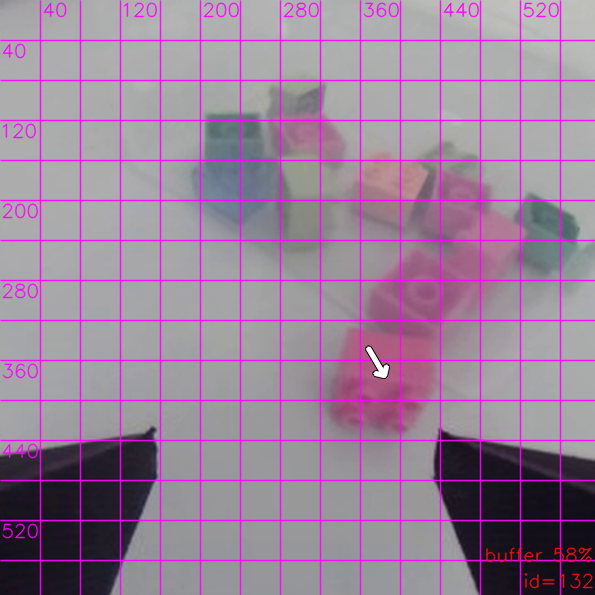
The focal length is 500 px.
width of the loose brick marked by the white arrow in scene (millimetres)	33
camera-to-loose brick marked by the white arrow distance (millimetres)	161
